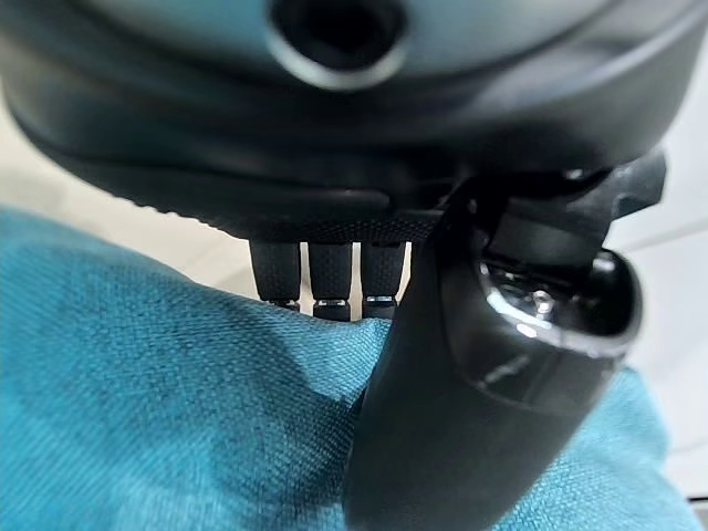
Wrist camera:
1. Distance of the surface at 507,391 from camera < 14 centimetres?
Yes
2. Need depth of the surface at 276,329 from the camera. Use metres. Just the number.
0.09
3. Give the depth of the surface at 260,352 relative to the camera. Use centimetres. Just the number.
9
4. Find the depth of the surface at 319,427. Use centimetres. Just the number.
9
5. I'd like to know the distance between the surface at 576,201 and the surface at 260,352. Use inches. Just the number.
3
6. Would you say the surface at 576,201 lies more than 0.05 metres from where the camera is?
Yes
